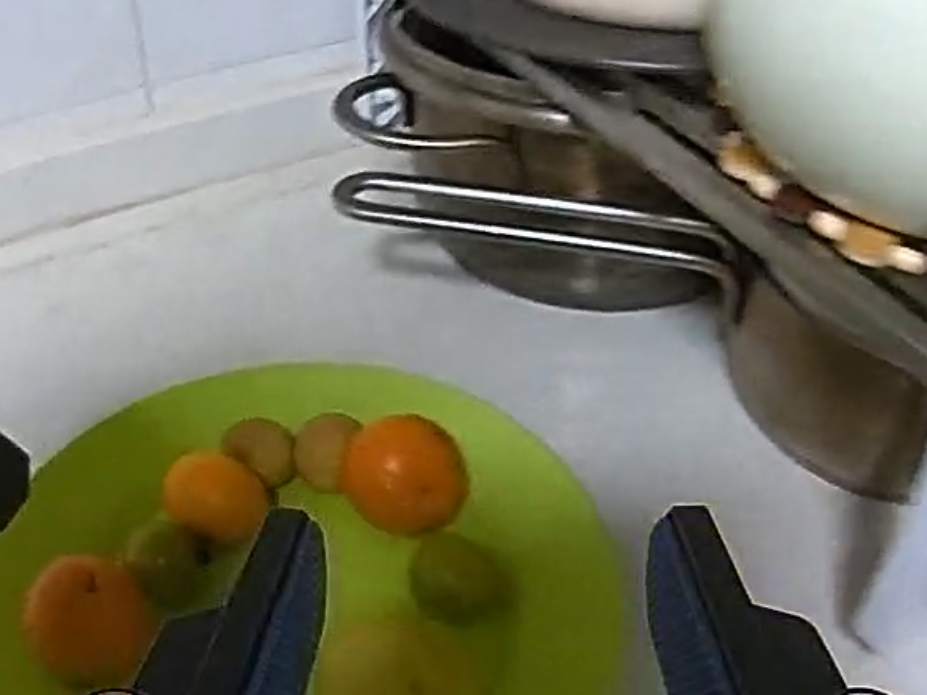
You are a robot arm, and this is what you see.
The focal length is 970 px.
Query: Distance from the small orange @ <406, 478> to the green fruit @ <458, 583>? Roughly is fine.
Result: 4 cm.
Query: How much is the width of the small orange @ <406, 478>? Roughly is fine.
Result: 4 cm.
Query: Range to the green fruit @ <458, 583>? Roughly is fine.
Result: 29 cm.
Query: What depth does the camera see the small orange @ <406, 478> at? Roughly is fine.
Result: 31 cm.
